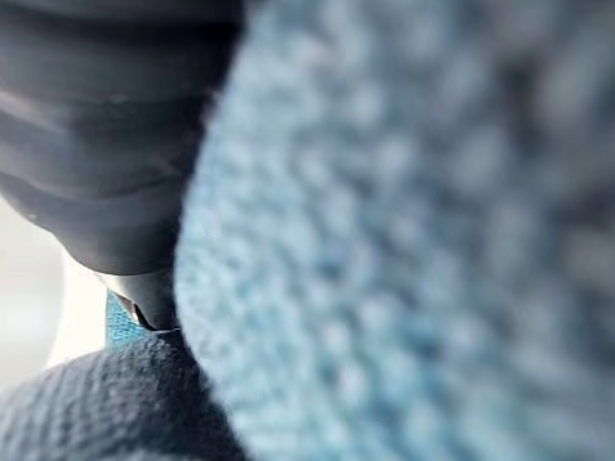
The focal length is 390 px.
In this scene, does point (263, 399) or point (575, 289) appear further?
point (263, 399)

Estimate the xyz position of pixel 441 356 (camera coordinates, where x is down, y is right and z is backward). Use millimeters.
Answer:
(11, 12, -33)

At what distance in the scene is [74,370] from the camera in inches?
2.58

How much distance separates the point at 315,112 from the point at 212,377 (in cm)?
4.4

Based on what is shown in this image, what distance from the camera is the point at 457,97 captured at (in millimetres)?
30

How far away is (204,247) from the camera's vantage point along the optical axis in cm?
5.4

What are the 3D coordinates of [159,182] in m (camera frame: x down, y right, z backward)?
(-0.007, -0.022, -0.060)

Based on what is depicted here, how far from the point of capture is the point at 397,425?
3.5cm

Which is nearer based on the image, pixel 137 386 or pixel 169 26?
pixel 169 26

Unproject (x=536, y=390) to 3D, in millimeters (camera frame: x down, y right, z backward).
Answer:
(13, 18, -29)

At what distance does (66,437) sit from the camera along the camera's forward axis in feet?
0.169

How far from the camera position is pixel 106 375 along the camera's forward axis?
0.210 ft

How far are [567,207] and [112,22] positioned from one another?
0.043 m

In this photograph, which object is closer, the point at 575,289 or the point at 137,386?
the point at 575,289

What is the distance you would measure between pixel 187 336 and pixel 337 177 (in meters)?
0.042

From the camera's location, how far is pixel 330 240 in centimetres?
3.8

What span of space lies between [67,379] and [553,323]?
6.8 centimetres

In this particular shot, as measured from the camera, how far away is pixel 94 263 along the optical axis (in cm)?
7.6

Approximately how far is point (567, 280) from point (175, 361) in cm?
6.3

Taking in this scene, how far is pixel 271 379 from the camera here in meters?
0.048
